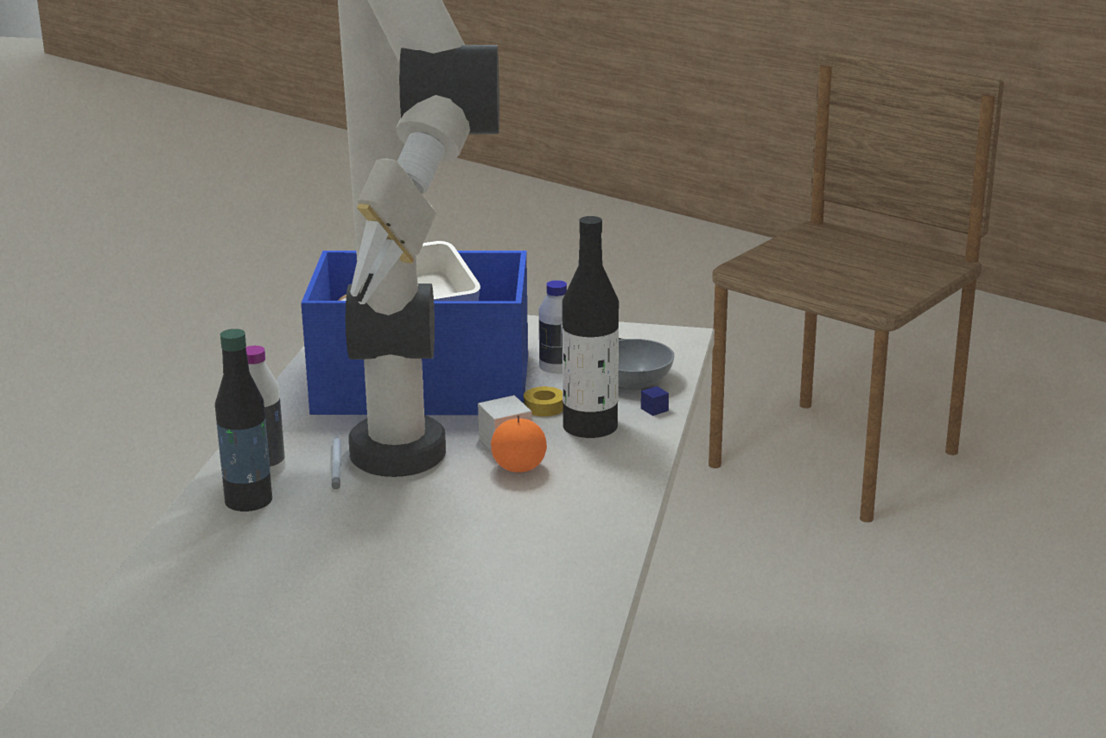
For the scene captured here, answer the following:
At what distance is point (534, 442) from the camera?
2.153 m

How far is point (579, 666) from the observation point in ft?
5.869

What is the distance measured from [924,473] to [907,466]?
0.148ft

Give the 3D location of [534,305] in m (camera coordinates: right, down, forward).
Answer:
(-0.050, -0.172, 4.527)

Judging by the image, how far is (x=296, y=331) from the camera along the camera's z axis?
14.371 feet

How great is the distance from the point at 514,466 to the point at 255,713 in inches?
21.95

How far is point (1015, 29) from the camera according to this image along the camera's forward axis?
4.280m

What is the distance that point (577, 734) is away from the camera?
1.683 metres

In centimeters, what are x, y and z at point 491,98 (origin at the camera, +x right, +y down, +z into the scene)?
(-6.7, -29.5, 181.7)

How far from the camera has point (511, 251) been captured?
8.016 feet

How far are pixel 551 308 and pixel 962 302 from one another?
1.449 metres

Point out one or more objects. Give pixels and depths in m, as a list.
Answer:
- marker (336,463): 2.188 m
- bottle (551,327): 2.433 m

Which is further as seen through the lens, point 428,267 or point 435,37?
point 428,267

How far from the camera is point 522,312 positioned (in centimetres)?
230.6

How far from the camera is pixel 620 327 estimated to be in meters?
2.613

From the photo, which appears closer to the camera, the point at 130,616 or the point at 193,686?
the point at 193,686

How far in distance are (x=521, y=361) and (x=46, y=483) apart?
1726 mm

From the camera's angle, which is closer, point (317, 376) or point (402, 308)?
point (402, 308)
